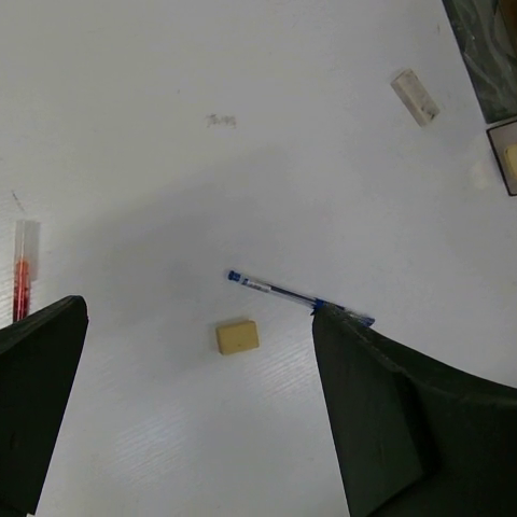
the beige block at (x=237, y=338) span across (meters)	0.02
sensor-to-blue pen distance (meters)	0.36
distance camera to the beige block at (x=237, y=338) (meters)	0.35
the beige block at (x=237, y=338) maximum length (meters)	0.03
